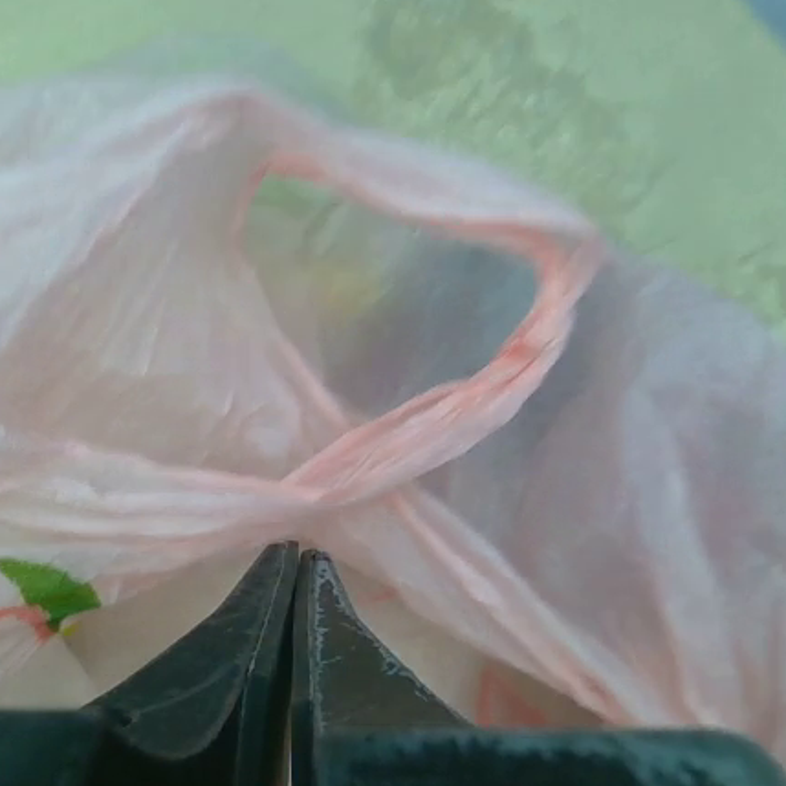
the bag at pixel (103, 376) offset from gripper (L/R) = left by 7 cm
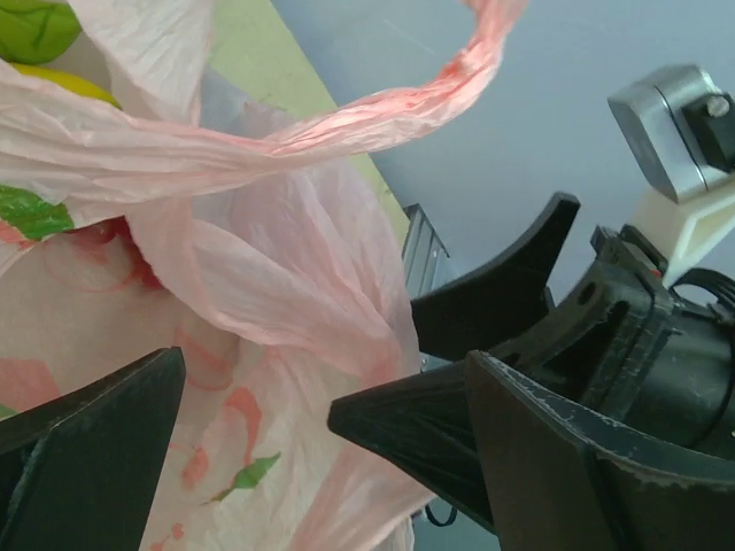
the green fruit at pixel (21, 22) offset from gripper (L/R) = left by 16 cm
